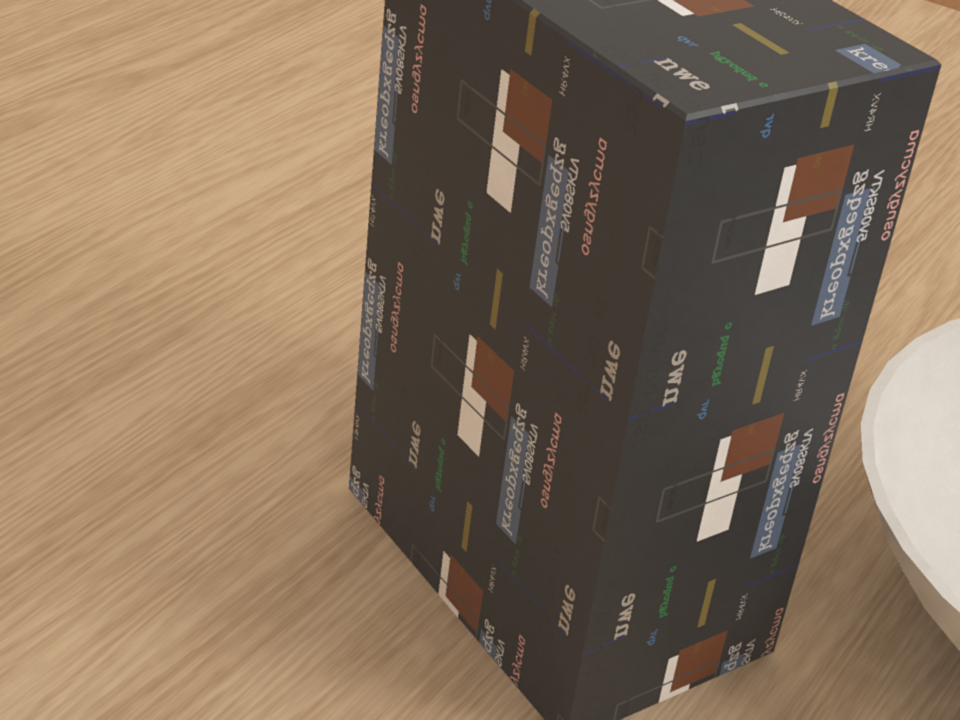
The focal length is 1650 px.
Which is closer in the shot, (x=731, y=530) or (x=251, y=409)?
(x=731, y=530)

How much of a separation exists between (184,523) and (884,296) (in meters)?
0.248

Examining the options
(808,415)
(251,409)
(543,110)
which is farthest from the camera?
(251,409)

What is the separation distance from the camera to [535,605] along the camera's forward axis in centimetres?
36.1

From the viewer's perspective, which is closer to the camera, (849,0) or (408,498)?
(408,498)

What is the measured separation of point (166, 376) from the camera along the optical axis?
46.2 centimetres

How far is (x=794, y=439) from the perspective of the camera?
13.77 inches

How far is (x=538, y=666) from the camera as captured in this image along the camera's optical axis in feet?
1.203

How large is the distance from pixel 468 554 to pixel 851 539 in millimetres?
113

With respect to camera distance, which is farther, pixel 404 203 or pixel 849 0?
pixel 849 0

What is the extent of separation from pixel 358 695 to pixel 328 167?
0.245 meters

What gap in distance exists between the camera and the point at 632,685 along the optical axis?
1.206ft

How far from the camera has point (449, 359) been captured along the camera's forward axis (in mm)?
367

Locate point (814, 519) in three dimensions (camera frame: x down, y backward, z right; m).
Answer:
(0.042, -0.440, 0.089)

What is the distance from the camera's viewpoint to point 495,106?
326 mm

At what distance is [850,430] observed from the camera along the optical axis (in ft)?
1.557

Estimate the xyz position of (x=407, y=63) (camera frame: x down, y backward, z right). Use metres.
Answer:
(-0.063, -0.350, -0.015)

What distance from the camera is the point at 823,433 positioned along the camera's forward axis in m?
0.355

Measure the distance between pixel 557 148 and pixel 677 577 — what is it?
0.329 feet

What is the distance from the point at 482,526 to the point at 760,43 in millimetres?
128

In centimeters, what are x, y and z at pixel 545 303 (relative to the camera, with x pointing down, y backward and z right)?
(-1.1, -32.8, 1.3)

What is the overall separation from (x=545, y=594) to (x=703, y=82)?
122mm

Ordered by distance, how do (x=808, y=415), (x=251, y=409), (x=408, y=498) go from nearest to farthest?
1. (x=808, y=415)
2. (x=408, y=498)
3. (x=251, y=409)
